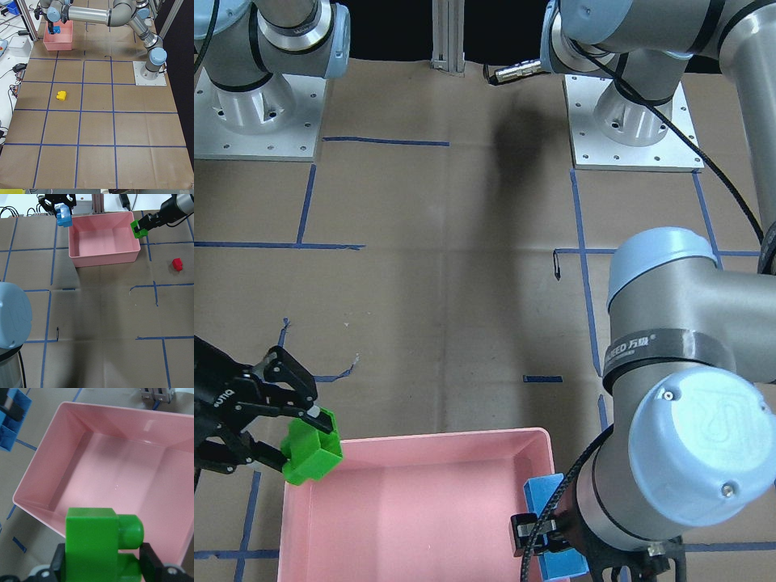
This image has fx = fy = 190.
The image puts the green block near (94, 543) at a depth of 13.0cm.
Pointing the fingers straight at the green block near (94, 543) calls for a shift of 0.8cm to the left and 2.1cm up.
